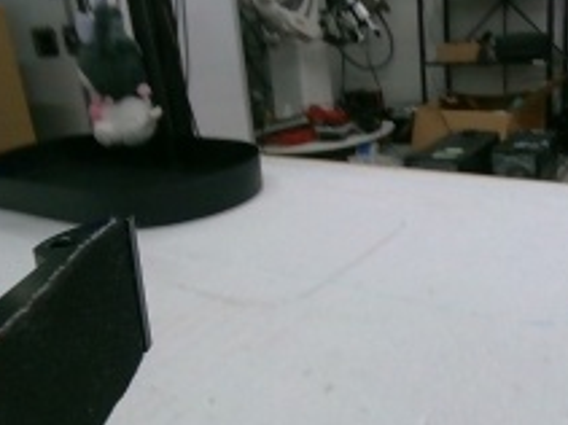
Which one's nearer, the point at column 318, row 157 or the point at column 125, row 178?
the point at column 125, row 178
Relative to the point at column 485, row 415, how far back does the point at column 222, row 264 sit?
about 0.16 metres
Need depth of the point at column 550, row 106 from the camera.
about 2.61 metres
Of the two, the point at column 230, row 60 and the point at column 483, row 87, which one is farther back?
the point at column 483, row 87
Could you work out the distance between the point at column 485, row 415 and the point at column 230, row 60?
about 2.50 metres
